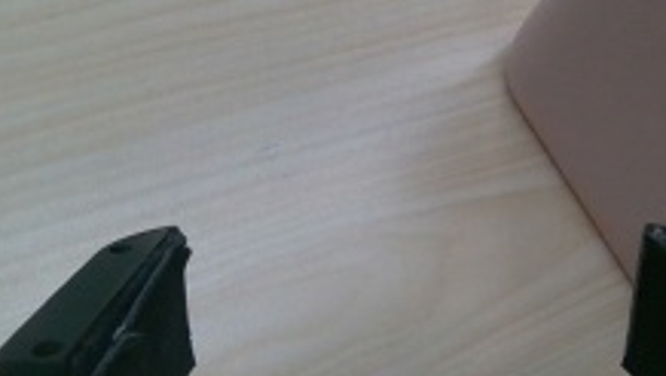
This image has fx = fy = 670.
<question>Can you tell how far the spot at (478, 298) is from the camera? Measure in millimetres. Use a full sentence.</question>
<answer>The camera is separated from the spot at (478, 298) by 216 millimeters.</answer>
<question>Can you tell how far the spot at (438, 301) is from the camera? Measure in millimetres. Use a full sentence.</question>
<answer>The camera is separated from the spot at (438, 301) by 214 millimeters.</answer>
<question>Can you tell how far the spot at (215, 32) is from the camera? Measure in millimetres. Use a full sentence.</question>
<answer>The camera is separated from the spot at (215, 32) by 227 millimeters.</answer>
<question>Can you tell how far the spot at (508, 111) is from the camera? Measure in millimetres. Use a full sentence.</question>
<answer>The camera is separated from the spot at (508, 111) by 235 millimeters.</answer>
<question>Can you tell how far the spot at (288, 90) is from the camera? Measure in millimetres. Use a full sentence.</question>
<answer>The camera is separated from the spot at (288, 90) by 225 millimeters.</answer>
